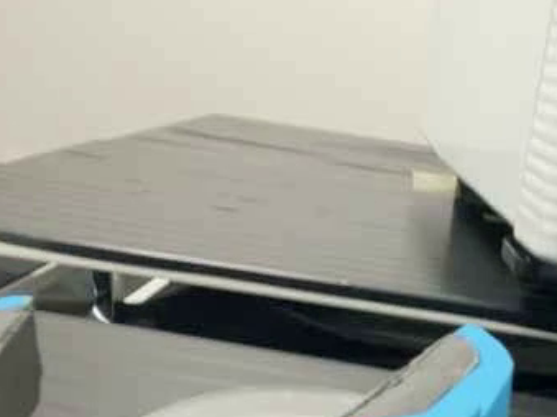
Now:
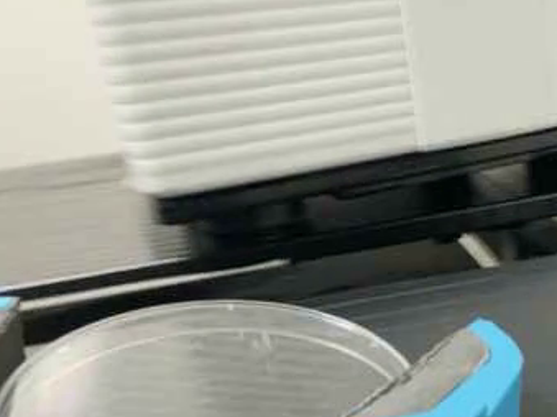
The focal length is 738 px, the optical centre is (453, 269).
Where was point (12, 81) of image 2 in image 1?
[309, 42]
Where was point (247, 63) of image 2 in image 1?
out of view
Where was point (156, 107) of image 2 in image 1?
out of view
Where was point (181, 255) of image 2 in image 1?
[508, 306]
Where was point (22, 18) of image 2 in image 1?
out of view
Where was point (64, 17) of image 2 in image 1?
out of view
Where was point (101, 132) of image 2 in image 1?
[367, 111]
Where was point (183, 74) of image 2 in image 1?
out of view
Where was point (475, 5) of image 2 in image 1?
out of view
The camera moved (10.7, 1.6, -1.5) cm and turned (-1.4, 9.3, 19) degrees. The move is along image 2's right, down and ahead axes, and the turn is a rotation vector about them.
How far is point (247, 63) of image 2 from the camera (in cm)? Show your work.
Match in image 1: out of view, so can't triangulate
Estimated depth: about 30.6 cm
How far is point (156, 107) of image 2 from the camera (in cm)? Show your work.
Match in image 1: out of view, so can't triangulate
Estimated depth: about 29.9 cm
